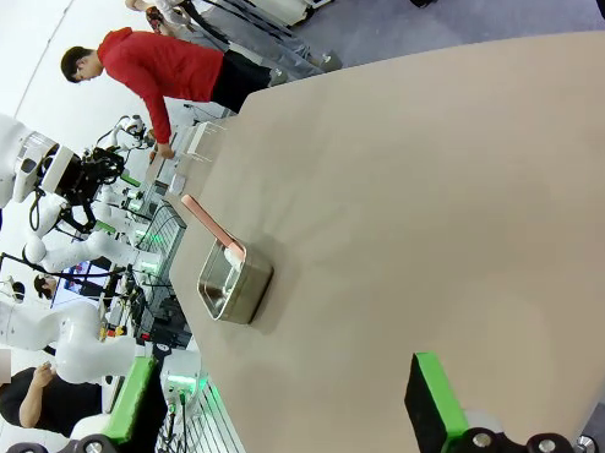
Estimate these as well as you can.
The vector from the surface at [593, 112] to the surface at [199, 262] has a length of 0.91 m.
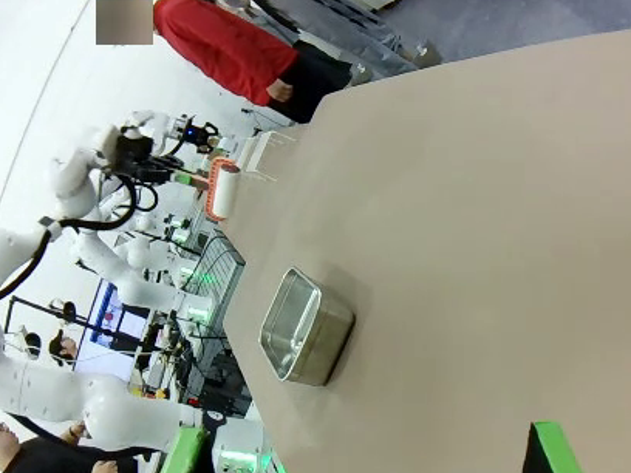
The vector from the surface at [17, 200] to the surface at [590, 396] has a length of 4.77 m.
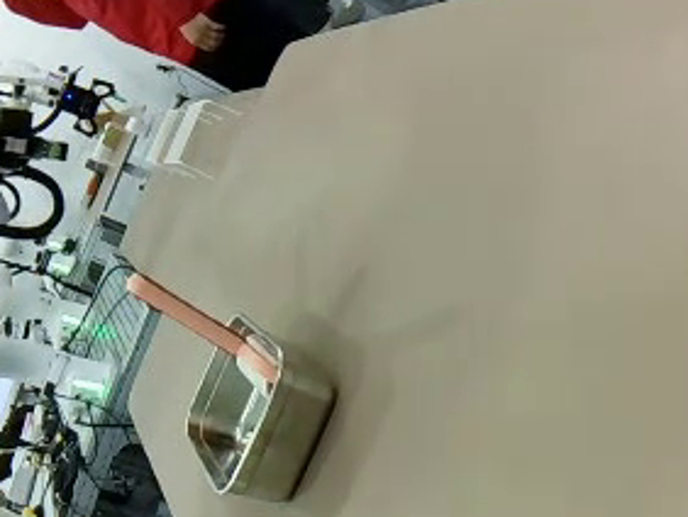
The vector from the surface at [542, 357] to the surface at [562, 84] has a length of 0.21 m.
